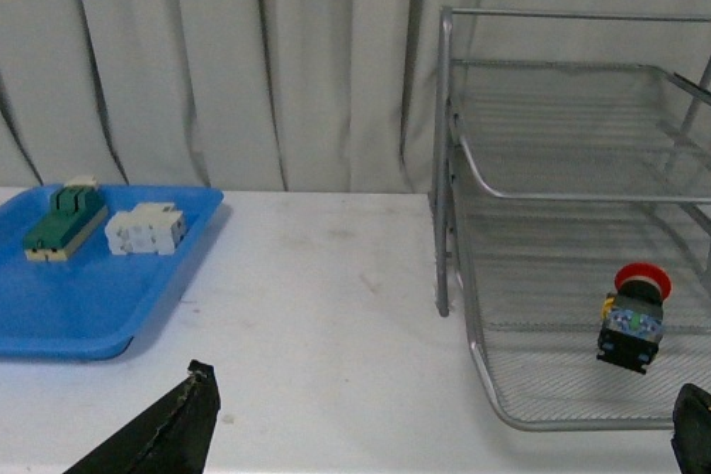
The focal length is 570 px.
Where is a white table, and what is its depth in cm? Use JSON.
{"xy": [315, 323], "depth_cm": 53.5}
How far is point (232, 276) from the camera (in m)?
0.600
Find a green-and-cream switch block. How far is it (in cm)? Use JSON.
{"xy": [65, 221], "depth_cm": 63.3}
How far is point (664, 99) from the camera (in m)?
0.661
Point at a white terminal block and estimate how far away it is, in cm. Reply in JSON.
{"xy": [145, 227], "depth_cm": 61.4}
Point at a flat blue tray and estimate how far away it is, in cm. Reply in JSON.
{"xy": [16, 307], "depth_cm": 55.0}
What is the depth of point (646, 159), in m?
0.683
